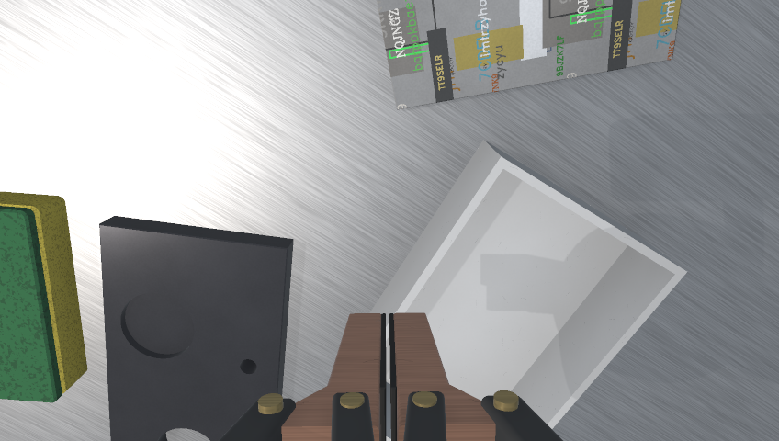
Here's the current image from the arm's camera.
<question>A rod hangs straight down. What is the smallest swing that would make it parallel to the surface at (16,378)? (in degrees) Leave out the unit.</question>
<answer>90</answer>
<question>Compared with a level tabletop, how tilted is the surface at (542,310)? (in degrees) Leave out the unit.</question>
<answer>0</answer>
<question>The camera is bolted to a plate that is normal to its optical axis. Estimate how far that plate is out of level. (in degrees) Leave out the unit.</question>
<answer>18</answer>
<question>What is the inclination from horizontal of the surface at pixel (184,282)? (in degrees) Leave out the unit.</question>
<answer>0</answer>
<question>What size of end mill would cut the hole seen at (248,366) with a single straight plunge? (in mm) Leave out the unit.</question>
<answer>9</answer>
